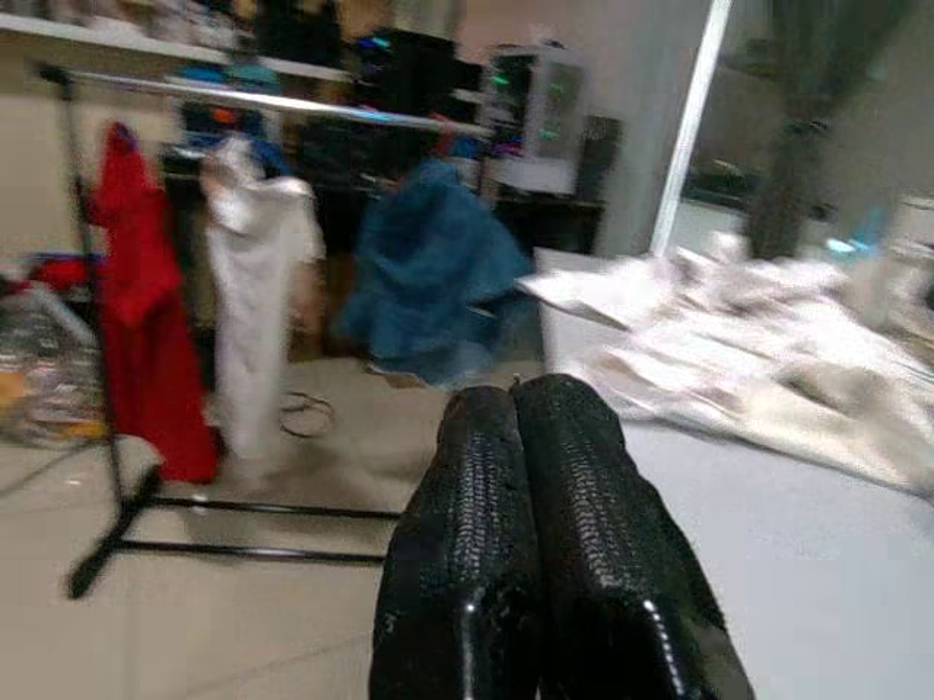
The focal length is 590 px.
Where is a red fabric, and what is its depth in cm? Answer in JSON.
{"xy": [156, 393], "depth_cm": 102.1}
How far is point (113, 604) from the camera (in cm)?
102.5
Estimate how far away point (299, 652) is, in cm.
97.9
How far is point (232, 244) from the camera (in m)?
1.028
